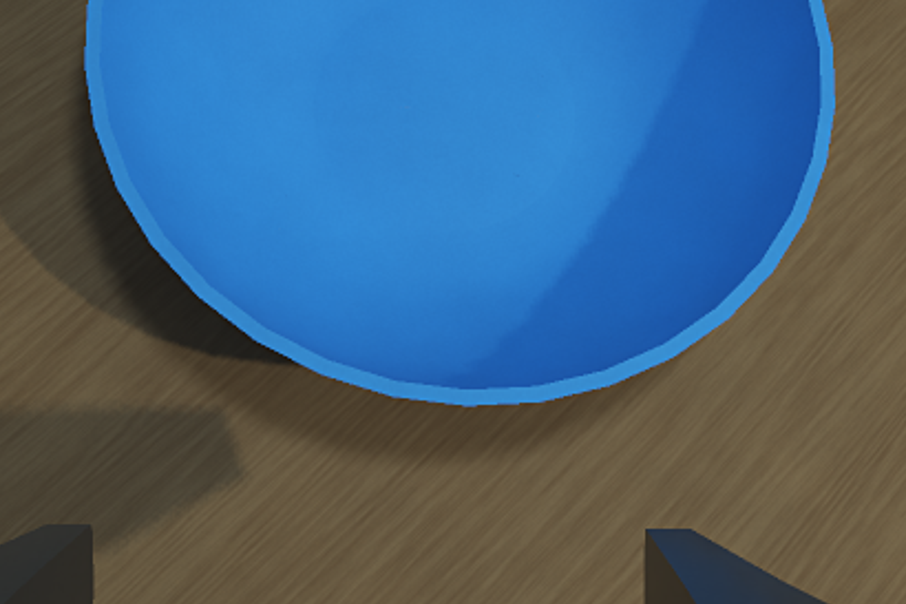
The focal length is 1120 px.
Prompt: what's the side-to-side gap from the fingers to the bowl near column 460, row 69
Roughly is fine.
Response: Close to 17 mm right.

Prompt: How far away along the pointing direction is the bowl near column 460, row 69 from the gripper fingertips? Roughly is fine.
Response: Looks like 125 mm.

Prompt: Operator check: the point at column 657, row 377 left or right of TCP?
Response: Right!

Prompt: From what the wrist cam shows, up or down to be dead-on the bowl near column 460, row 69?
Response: Direction: up.

